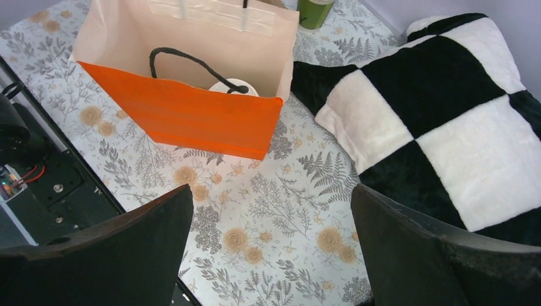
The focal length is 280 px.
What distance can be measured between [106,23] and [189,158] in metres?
0.268

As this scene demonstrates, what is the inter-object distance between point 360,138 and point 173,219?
403mm

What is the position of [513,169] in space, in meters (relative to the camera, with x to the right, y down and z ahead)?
(0.320, 0.018, 0.362)

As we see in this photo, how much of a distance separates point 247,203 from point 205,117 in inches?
8.41

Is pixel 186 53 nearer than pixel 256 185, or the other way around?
pixel 186 53

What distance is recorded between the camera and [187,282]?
46.2 cm

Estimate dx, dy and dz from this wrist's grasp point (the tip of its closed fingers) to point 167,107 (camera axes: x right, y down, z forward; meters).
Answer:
(-0.129, -0.078, 0.189)

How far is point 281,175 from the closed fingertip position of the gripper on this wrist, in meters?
0.385

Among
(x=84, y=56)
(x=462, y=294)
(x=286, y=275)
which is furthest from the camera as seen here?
(x=286, y=275)

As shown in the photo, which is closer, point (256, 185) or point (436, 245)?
point (436, 245)

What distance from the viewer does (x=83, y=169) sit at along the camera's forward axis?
19.28 inches

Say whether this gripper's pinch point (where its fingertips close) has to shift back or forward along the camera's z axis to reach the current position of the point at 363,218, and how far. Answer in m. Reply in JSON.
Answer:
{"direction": "back", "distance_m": 0.021}

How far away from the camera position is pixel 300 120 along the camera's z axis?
57.1 centimetres

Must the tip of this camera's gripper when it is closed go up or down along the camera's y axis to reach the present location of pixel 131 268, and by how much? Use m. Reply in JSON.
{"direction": "down", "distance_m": 0.017}

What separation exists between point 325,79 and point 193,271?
406mm

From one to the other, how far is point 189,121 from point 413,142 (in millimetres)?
324

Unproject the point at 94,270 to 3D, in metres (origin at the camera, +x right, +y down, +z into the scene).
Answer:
(-0.045, 0.029, 0.068)

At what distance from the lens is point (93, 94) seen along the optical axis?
1.740 ft

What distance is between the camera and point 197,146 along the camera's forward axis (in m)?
0.499

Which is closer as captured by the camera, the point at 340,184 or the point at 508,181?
the point at 508,181

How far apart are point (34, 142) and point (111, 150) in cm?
11.0

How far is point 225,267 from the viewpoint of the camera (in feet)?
1.561

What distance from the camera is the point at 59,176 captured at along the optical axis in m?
0.474

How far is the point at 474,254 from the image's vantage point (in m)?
0.058

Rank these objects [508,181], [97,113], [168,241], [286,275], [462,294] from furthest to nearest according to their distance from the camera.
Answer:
[97,113] > [286,275] > [508,181] > [168,241] > [462,294]

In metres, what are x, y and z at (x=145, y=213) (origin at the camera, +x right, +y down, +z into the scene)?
(-0.047, 0.021, 0.101)

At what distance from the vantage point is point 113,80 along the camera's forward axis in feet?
0.945
